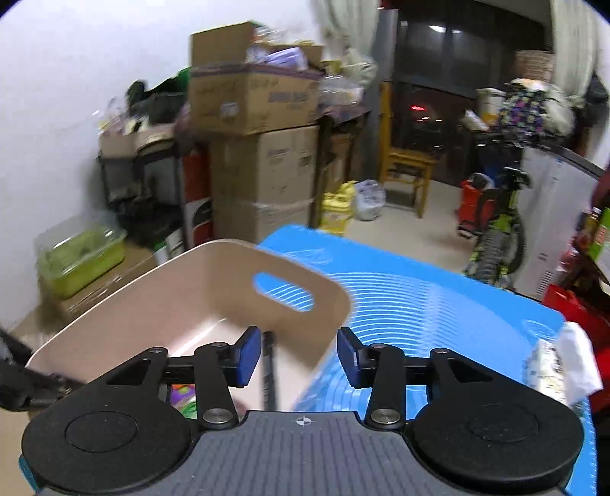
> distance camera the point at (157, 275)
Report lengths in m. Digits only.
0.281
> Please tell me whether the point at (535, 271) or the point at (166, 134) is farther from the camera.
point at (535, 271)
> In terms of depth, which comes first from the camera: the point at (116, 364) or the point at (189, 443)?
point at (189, 443)
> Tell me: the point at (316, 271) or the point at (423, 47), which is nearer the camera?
point at (316, 271)
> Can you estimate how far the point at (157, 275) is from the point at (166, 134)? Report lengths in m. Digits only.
0.795
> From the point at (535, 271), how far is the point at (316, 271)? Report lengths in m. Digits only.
1.446
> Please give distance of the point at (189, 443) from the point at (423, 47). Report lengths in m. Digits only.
3.269
